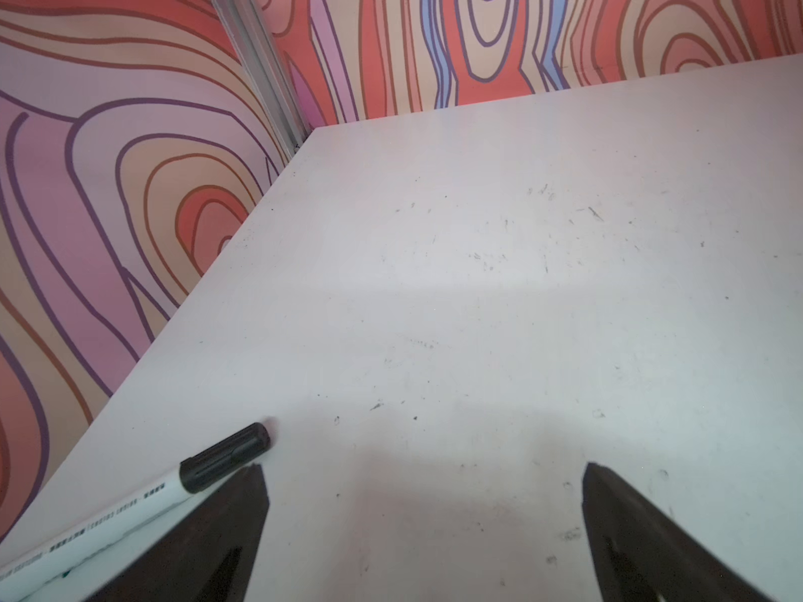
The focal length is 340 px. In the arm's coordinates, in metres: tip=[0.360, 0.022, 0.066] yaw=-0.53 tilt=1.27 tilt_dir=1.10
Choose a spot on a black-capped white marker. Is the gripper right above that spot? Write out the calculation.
Black-capped white marker: at (145, 507)
Going straight down, the gripper lands at: (448, 535)
Gap right in the image ≈ -0.138 m
Gap up in the image ≈ 0.013 m
Image right, in the arm's axes = (cos(yaw), sin(yaw)) = (cos(-0.53), sin(-0.53)) = (0.863, -0.506)
Image up, in the arm's axes = (-sin(yaw), cos(yaw)) = (0.506, 0.863)
Move = gap right × image right + gap up × image up = -0.138 × (0.863, -0.506) + 0.013 × (0.506, 0.863) = (-0.113, 0.081) m
Target = tip + move = (0.360, 0.022) + (-0.113, 0.081) = (0.247, 0.103) m
Distance to move = √((-0.113)² + 0.081²) = 0.139 m
Lined up (within 0.02 m)? 0.139 ≥ 0.02, so no
